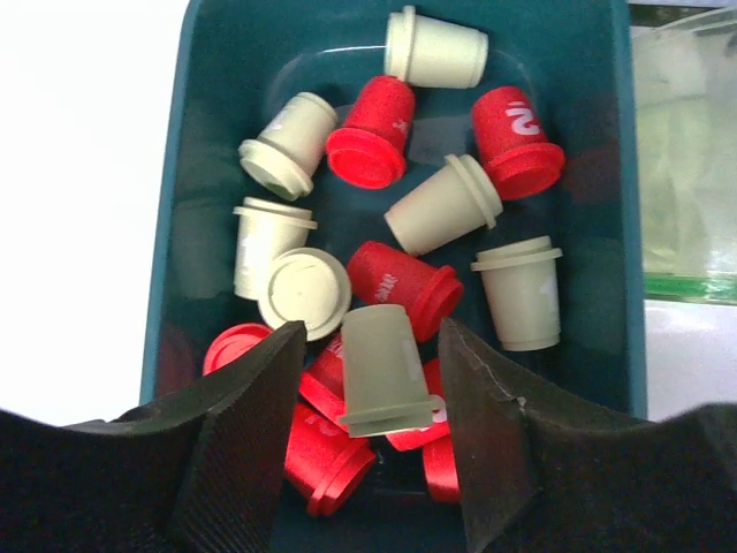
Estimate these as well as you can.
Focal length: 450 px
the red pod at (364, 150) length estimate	4.8 centimeters
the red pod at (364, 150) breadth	3.0 centimeters
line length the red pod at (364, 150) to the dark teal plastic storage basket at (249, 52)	7.4 centimeters
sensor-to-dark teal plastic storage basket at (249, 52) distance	20.5 centimeters
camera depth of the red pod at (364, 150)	18.9 centimeters
